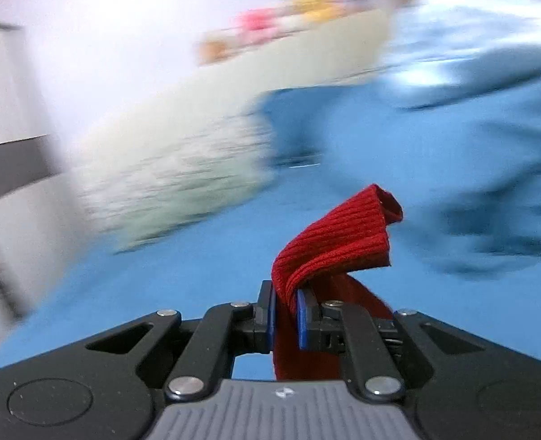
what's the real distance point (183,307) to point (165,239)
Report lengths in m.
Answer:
0.60 m
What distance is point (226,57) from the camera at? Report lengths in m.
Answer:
1.40 m
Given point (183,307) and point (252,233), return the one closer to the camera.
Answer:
Point (183,307)
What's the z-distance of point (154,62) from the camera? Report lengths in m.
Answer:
1.41 m
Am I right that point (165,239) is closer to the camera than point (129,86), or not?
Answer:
Yes
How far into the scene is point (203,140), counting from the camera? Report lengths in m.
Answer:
1.41 m
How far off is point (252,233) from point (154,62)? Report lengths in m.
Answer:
1.07 m
